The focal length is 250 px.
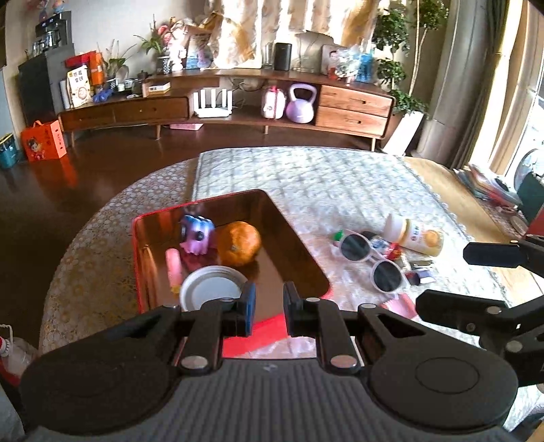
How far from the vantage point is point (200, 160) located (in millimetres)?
510

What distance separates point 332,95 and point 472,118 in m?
1.054

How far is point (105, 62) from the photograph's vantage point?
1.395 m

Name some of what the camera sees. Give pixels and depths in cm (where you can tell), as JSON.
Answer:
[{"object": "round table", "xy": [88, 245], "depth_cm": 32.8}, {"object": "purple toy", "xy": [197, 234], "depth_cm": 28.9}, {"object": "white round lid", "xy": [211, 287], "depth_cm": 26.7}, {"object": "red tin box", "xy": [145, 272]}, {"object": "white-and-yellow bottle", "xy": [414, 234], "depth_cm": 34.2}, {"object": "wooden sideboard", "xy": [237, 101], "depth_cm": 175.0}]

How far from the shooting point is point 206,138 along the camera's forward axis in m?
1.696

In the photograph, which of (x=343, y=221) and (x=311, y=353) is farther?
(x=343, y=221)

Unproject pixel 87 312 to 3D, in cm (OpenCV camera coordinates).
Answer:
(-23.1, 10.9, 25.0)

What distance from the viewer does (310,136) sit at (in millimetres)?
1831

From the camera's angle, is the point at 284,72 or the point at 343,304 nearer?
the point at 343,304

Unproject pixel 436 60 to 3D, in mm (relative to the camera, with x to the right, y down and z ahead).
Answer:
(1251, -1241, 1285)

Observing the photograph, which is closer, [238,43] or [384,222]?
[384,222]

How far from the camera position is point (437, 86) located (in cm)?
137.0

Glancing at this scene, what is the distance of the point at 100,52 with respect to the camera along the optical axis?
1.350m

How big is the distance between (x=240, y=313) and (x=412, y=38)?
1998 millimetres

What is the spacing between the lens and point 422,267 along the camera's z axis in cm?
33.6

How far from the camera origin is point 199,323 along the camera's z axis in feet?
0.276

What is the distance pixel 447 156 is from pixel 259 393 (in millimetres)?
2121

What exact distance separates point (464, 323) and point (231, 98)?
1.801 metres
